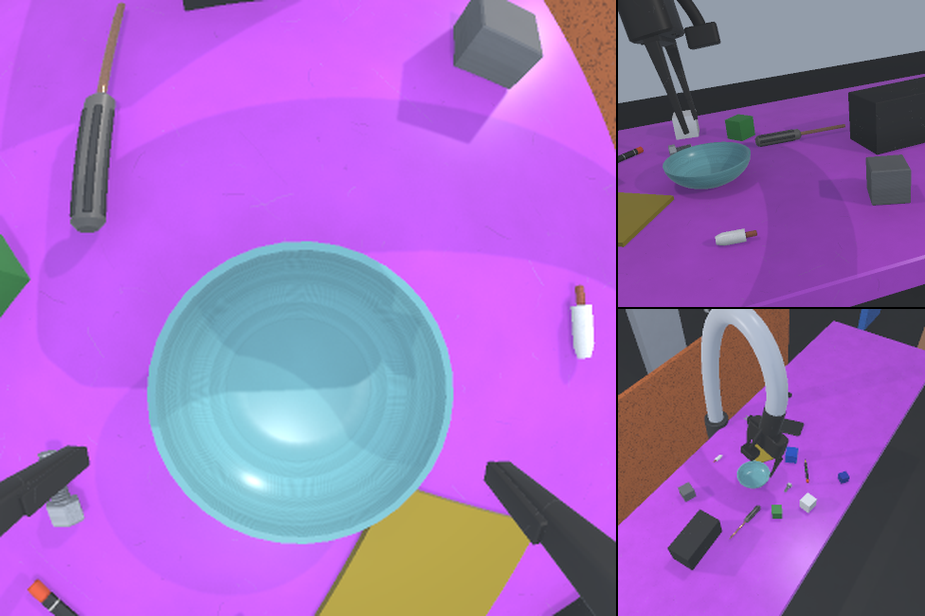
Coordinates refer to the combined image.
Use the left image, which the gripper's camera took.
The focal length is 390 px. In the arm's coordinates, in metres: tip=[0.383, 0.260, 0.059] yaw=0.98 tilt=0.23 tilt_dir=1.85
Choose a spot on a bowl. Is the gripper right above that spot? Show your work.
Bowl: at (300, 392)
Going straight down, the gripper lands at: (270, 420)
Error right in the image: about 0.012 m
Error up in the image: about 0.013 m
Image right, in the arm's axes = (cos(yaw), sin(yaw)) = (cos(0.98), sin(0.98)) = (0.557, 0.830)
Image up, in the arm's axes = (-sin(yaw), cos(yaw)) = (-0.830, 0.557)
Move = error right * image right + error up * image up = 0.012 * (0.557, 0.830) + 0.013 * (-0.830, 0.557) = (-0.004, 0.017) m
Target = tip + move = (0.383, 0.260) + (-0.004, 0.017) = (0.379, 0.277) m
Distance to move = sqrt((-0.004)^2 + 0.017^2) = 0.017 m
Lined up (within 0.02 m)? 0.017 < 0.02, so yes
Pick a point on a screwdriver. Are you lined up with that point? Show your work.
Screwdriver: at (94, 146)
Going straight down, the gripper lands at: (270, 420)
Error right in the image: about -0.081 m
Error up in the image: about 0.112 m
Image right, in the arm's axes = (cos(yaw), sin(yaw)) = (cos(0.98), sin(0.98)) = (0.557, 0.830)
Image up, in the arm's axes = (-sin(yaw), cos(yaw)) = (-0.830, 0.557)
Move = error right * image right + error up * image up = -0.081 * (0.557, 0.830) + 0.112 * (-0.830, 0.557) = (-0.138, -0.005) m
Target = tip + move = (0.383, 0.260) + (-0.138, -0.005) = (0.245, 0.255) m
Distance to move = sqrt((-0.138)^2 + (-0.005)^2) = 0.138 m
Lined up (within 0.02 m)? 0.138 >= 0.02, so no
